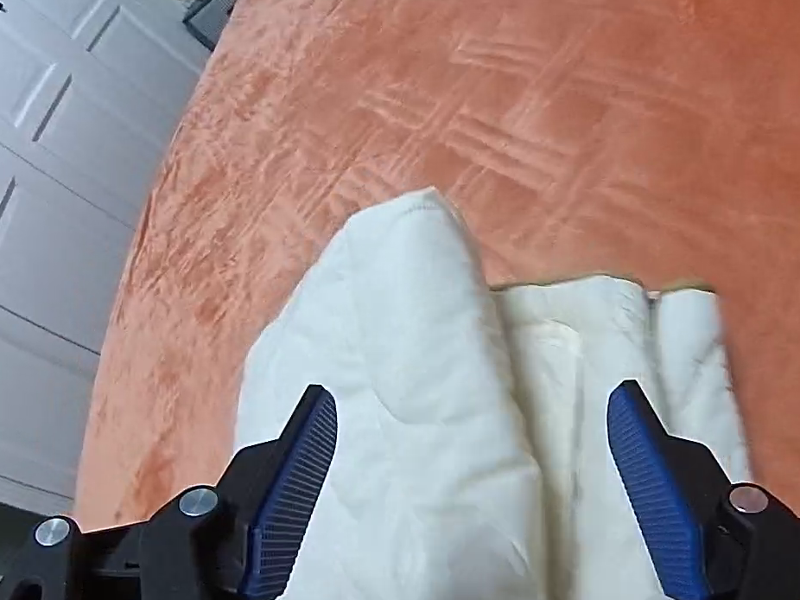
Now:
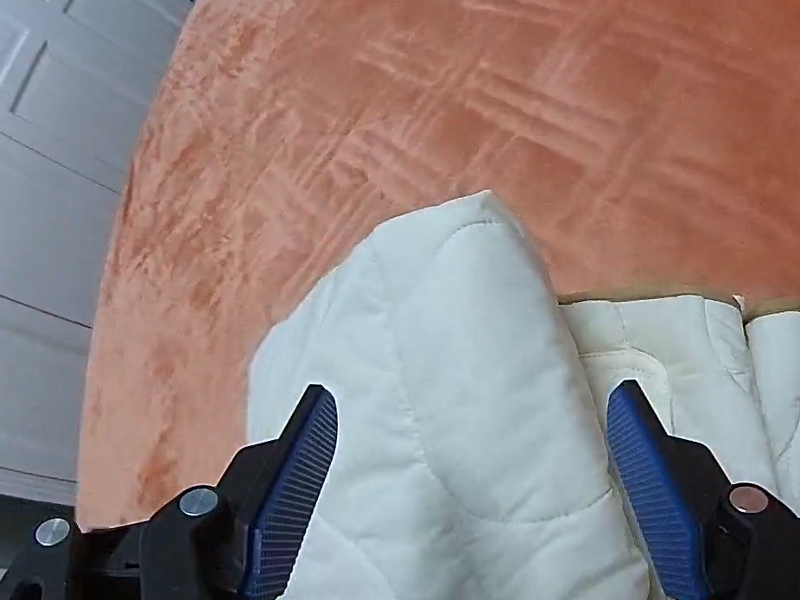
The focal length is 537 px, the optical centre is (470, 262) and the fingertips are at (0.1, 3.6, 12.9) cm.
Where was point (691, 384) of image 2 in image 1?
[594, 344]
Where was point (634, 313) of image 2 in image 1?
[556, 293]
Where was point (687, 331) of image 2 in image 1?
[595, 303]
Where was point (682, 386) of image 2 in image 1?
[587, 347]
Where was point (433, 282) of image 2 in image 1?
[377, 267]
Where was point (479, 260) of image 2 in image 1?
[422, 244]
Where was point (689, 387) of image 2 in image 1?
[592, 347]
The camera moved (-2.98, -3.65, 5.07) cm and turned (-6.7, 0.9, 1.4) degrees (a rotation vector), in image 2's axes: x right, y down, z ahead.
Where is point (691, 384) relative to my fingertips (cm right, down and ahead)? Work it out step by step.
In image 1: (594, 344)
Lens distortion: too large to triangulate
Estimated depth ~ 17.9 cm
Right of the camera ~ 8.0 cm
Down from the camera ~ 4.4 cm
From the fingertips = (right, down, depth) - fingertips = (8.0, 4.4, 17.9) - (0.1, 3.6, 12.9) = (7.9, 0.8, 5.0) cm
Would the fingertips close on that exact spot? no
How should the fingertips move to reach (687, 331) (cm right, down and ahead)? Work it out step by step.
In image 1: (595, 303)
Lens distortion: too large to triangulate
Estimated depth ~ 18.8 cm
Right of the camera ~ 8.1 cm
Down from the camera ~ 2.6 cm
From the fingertips = (right, down, depth) - fingertips = (8.1, 2.6, 18.8) - (0.1, 3.6, 12.9) = (8.0, -1.0, 5.9) cm
Would the fingertips close on that exact spot? no
